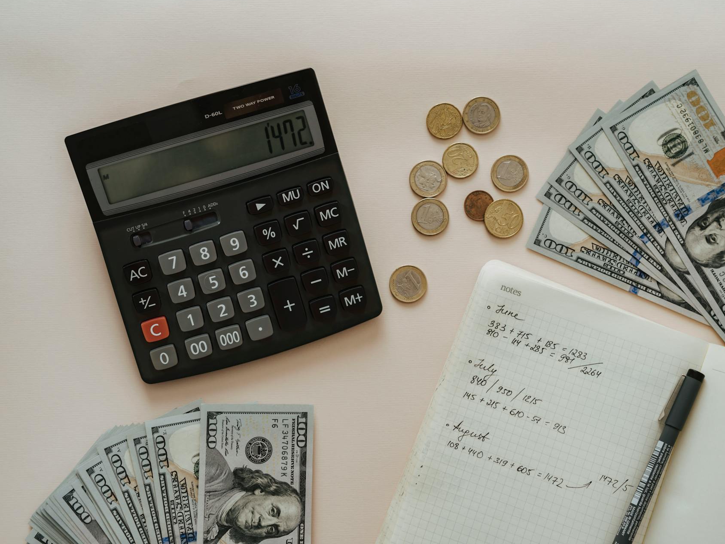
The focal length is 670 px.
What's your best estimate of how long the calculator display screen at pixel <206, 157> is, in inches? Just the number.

5.0

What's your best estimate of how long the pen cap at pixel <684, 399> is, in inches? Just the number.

1.4

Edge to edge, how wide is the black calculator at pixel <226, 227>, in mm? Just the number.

151

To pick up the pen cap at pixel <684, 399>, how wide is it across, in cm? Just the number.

1.1

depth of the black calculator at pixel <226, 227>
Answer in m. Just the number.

0.396

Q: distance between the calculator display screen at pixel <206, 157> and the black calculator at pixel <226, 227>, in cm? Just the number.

4.3

